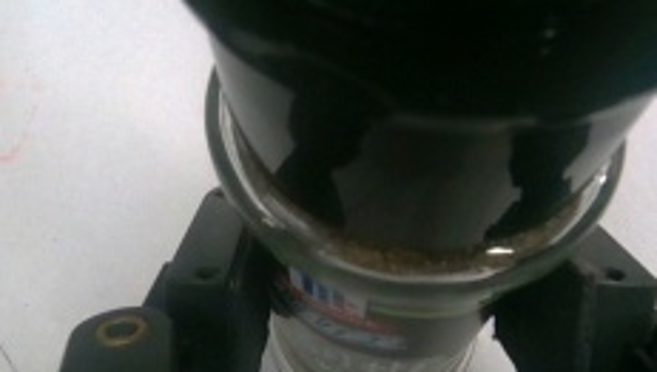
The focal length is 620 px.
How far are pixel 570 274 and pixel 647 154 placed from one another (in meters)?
0.097

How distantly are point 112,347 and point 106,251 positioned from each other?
8.6cm

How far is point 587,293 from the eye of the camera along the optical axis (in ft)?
0.222

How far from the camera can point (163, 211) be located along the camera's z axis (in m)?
0.144

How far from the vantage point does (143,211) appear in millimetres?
144

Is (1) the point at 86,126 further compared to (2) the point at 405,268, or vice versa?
(1) the point at 86,126

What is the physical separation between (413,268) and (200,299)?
0.027 metres

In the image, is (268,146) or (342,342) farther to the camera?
(342,342)

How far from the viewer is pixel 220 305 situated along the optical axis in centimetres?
6.5

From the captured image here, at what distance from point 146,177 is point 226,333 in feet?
0.298

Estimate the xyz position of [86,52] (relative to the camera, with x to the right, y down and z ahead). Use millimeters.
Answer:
(-66, -36, 168)

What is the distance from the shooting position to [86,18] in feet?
0.573

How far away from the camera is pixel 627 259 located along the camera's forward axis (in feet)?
0.240

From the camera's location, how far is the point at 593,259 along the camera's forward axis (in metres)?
0.072

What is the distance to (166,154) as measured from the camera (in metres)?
0.152

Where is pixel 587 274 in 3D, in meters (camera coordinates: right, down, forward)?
(0.029, 0.010, 0.069)

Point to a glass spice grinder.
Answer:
(436, 137)

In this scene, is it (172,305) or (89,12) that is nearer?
(172,305)
